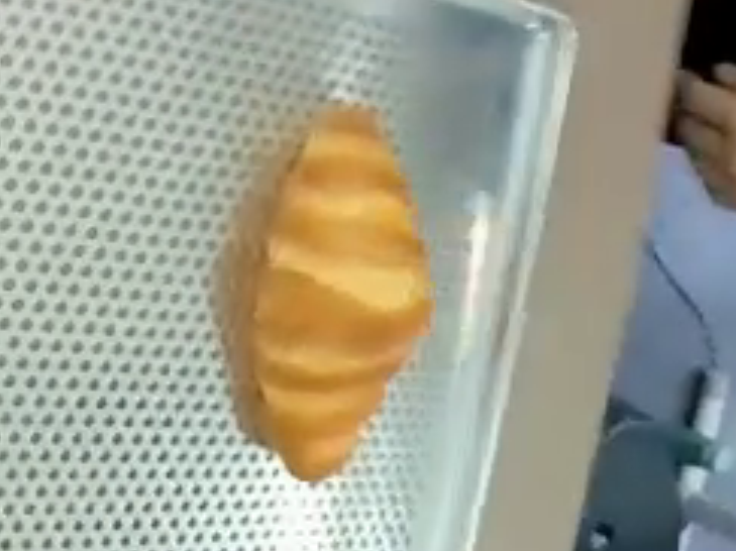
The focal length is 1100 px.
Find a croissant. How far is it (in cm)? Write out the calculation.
Location: (340, 298)
Edges: (322, 478), (363, 108)
Size in pixels = √((363 − 322)² + (478 − 108)²) = 372 px
Actual size ≈ 14.4 cm
Distance from the camera = focal length × actual size / size in pixels = 1100 × 14.4 / 372 = 42.6 cm
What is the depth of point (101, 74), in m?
0.37
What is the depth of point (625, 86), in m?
0.51
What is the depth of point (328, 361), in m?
0.40
